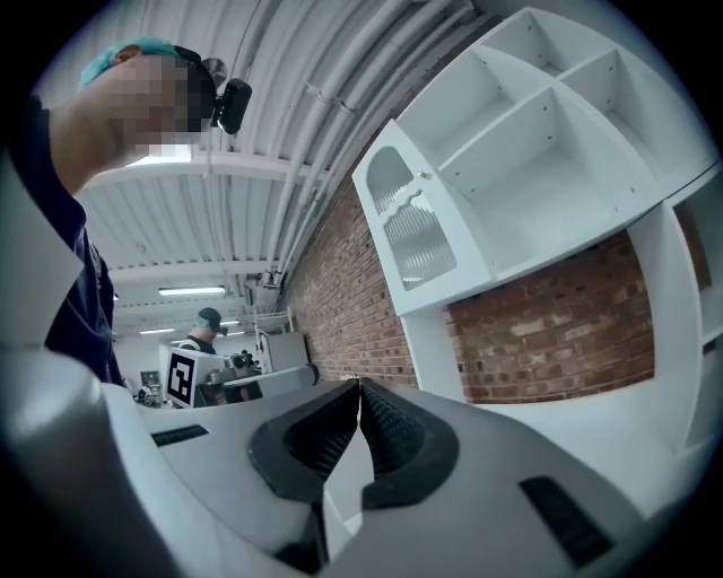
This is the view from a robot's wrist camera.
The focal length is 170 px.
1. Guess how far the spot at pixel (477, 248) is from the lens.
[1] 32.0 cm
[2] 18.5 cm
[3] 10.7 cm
1
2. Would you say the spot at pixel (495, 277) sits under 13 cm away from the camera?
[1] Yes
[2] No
2
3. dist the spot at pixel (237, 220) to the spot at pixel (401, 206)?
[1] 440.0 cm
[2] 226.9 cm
2
